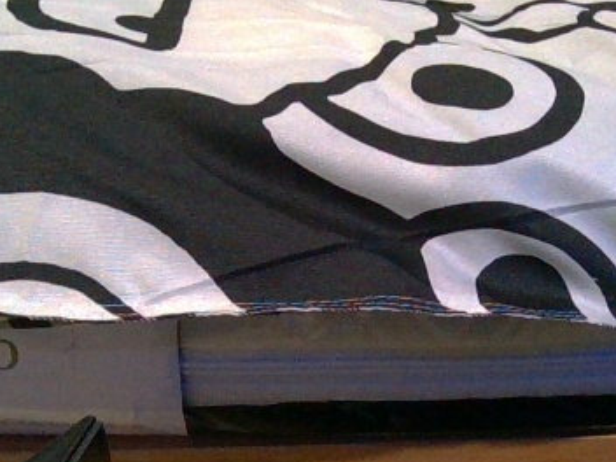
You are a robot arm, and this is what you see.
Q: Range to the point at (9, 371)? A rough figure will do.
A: ~24 centimeters
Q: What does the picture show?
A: A black and white patterned cloth with a stitched edge hangs over something with pale and dark horizontal bands.
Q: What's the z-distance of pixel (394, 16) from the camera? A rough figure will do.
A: ~32 centimeters
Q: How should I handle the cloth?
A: Pinch it gently near the edge and lift slowly so the stitching doesn't snag.
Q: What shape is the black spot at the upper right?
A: An oval.
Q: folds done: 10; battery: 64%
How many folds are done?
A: 10 folds.
